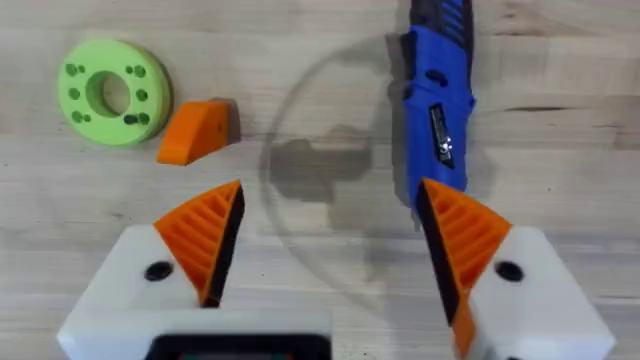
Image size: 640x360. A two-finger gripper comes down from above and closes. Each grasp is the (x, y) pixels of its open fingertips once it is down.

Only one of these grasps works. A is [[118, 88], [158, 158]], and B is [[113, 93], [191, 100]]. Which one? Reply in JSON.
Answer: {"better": "A", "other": "blocked"}

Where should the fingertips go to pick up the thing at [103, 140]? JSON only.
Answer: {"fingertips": [[112, 28], [119, 90]]}

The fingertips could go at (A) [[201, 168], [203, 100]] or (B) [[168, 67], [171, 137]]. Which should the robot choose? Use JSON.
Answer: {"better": "A", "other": "finger_hits_object"}

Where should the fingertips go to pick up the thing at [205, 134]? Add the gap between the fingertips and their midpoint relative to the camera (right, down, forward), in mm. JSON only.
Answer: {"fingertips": [[185, 178], [201, 90]], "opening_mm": 67, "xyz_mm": [-96, -28, 269]}

